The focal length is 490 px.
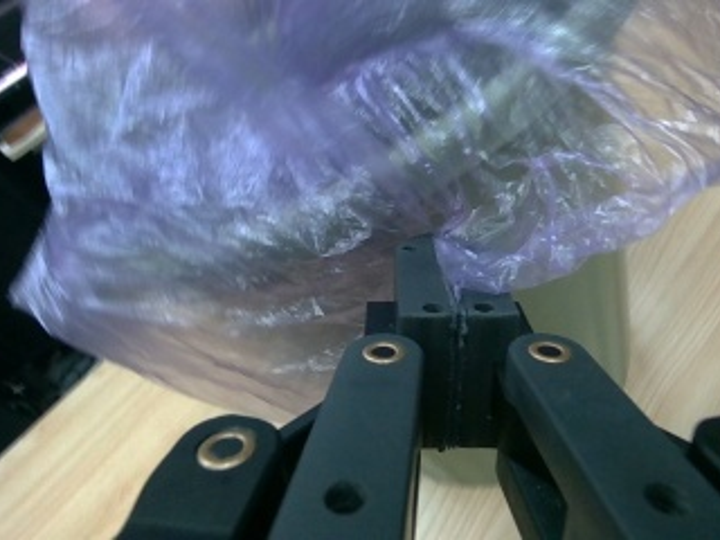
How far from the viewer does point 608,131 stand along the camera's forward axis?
110 mm

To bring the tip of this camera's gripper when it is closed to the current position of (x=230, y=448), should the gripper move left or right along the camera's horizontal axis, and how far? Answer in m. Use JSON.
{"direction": "left", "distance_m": 0.034}

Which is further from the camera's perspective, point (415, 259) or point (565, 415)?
point (415, 259)

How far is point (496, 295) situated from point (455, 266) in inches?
0.49

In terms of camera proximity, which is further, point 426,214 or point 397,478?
point 426,214

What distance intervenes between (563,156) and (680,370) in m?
0.184

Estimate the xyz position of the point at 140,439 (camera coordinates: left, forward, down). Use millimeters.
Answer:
(174, 403, 136)

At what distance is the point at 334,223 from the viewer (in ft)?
0.411

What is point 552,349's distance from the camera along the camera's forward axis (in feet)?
0.247

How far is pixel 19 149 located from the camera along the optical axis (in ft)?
4.350

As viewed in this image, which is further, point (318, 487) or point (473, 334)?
point (473, 334)

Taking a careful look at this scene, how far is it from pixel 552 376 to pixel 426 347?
0.076 ft

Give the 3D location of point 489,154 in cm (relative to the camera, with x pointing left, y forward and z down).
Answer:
(-3.0, 11.2, -2.7)

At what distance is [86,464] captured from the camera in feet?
1.358

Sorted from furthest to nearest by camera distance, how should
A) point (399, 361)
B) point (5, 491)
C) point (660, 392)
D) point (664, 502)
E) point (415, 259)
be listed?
point (5, 491) > point (660, 392) > point (415, 259) > point (399, 361) > point (664, 502)

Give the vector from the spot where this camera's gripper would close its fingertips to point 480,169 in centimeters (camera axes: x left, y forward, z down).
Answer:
(-1.0, 0.1, -3.1)

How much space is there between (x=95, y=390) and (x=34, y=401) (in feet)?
4.594

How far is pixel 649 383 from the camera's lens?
9.29 inches

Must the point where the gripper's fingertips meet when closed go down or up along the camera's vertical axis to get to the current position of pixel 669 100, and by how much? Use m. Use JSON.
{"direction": "up", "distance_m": 0.049}

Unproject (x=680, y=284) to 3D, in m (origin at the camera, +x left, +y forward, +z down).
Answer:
(-0.183, 0.264, 0.008)

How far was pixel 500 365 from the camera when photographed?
0.082 meters

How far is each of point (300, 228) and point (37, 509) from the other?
41.8cm

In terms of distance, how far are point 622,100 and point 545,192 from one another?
3.0cm

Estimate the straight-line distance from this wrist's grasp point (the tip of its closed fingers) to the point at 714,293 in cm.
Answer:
22.3

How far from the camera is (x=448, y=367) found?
0.084m

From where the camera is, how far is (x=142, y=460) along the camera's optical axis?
38.5 cm

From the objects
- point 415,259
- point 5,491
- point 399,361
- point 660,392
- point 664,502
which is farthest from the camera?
point 5,491
